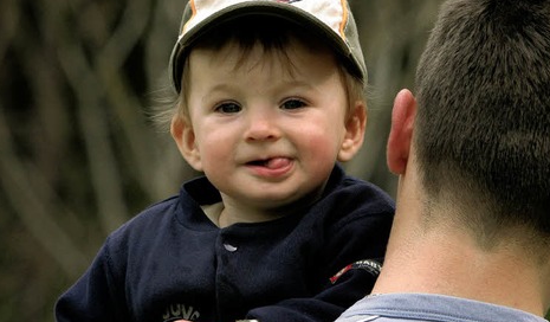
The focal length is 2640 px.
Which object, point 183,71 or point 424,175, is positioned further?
point 183,71

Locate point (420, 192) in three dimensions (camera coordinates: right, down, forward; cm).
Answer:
(24, 5, 436)

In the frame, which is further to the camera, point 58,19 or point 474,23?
point 58,19

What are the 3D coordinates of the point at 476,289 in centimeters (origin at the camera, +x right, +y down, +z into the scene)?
(32, 20, 419)

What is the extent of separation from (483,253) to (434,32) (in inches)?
18.9

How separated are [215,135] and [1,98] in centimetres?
1853

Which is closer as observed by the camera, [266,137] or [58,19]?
[266,137]

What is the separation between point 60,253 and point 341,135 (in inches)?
581

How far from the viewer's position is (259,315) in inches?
189

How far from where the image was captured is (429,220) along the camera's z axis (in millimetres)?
4300

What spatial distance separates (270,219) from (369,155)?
12.0 meters

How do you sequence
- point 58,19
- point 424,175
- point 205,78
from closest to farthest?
point 424,175 < point 205,78 < point 58,19

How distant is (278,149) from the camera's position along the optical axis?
507 cm

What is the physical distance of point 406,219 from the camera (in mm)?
4396

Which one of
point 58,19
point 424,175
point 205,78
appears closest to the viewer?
point 424,175

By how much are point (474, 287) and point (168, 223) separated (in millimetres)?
1399

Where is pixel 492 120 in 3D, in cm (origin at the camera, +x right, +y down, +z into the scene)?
(35, -7, 424)

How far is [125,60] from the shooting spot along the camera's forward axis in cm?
2141

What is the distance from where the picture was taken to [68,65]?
20.1m

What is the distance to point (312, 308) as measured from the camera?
4857 millimetres

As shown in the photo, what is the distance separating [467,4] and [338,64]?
84 centimetres

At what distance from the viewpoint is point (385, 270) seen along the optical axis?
14.2ft

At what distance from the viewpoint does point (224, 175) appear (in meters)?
5.19
